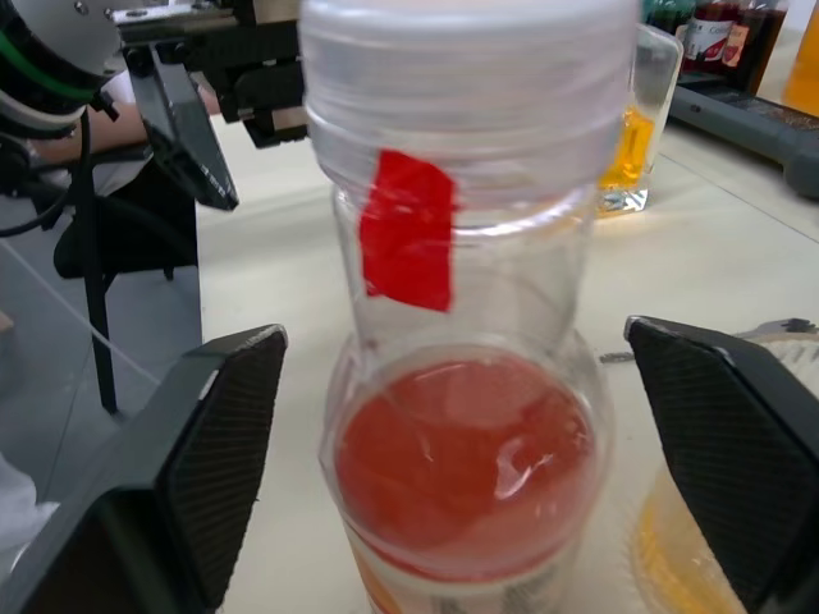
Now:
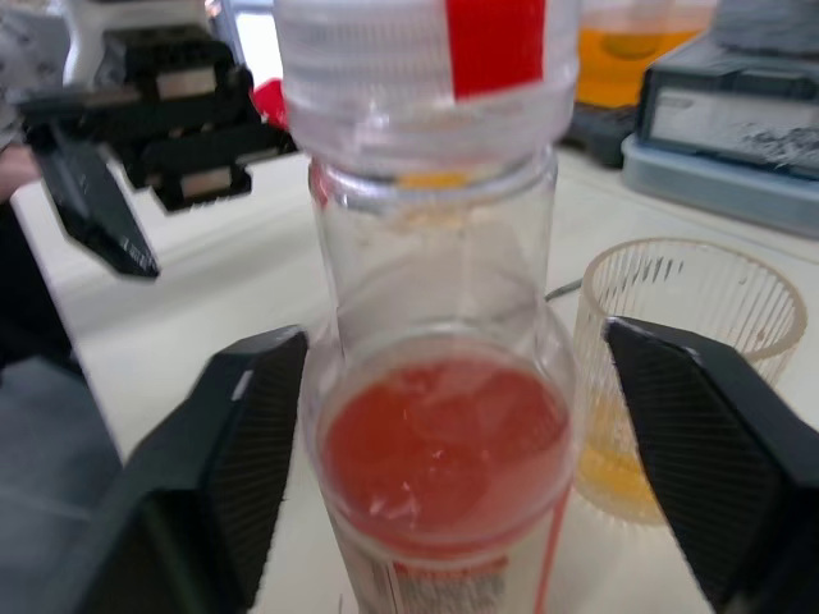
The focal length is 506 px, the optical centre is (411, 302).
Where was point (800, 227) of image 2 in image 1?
out of view
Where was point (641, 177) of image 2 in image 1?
out of view
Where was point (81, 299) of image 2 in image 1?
[212, 231]
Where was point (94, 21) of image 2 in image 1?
out of view
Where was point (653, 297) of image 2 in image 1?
hidden
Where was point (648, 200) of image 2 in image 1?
out of view
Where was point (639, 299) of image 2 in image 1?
hidden
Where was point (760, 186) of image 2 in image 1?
out of view
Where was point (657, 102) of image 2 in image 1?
out of view
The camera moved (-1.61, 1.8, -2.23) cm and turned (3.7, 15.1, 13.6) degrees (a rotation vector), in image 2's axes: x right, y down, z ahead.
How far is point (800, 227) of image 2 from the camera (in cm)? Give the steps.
Same point in image 1: out of view, so can't triangulate
Estimated depth ≈ 33.8 cm
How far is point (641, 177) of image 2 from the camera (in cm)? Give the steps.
Same point in image 1: out of view, so can't triangulate
Estimated depth ≈ 40.3 cm
